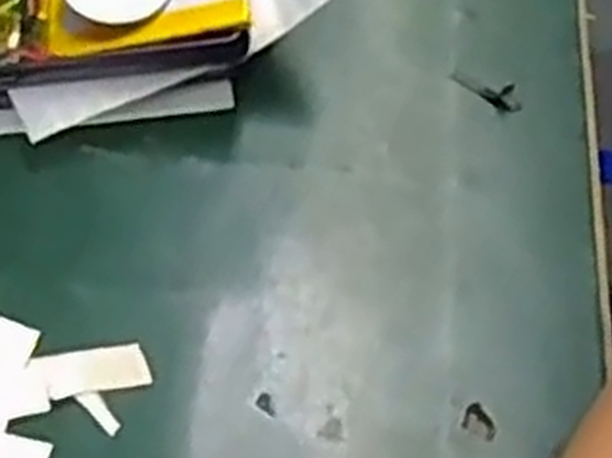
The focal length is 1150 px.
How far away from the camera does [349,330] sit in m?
0.389

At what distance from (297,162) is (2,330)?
123 millimetres

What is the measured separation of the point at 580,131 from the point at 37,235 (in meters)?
0.206

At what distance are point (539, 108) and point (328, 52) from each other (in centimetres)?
8.5

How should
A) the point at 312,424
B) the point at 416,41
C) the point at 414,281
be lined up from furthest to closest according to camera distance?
the point at 416,41 > the point at 414,281 > the point at 312,424

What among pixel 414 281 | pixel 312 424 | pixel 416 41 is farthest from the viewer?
pixel 416 41

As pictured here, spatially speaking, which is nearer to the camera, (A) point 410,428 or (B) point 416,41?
(A) point 410,428

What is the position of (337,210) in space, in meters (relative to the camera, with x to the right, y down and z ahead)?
(0.011, -0.007, 0.416)

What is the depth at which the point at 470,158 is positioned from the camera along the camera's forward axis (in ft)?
1.421

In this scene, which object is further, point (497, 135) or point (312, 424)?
point (497, 135)

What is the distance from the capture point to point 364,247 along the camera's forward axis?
16.14 inches

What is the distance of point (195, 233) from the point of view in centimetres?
40.7

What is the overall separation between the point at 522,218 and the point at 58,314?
16.8 cm

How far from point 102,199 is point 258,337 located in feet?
0.262

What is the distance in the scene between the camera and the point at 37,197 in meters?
0.411

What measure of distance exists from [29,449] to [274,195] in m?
0.126

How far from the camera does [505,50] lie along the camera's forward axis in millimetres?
461

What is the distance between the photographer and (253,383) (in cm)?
37.5

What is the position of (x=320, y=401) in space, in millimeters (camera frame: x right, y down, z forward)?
(4, 55, 373)

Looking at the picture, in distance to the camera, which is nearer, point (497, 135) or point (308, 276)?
point (308, 276)

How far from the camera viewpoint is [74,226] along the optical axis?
0.405m

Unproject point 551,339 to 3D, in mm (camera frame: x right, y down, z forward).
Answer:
(82, 37, 395)

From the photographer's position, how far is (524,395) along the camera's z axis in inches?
15.01
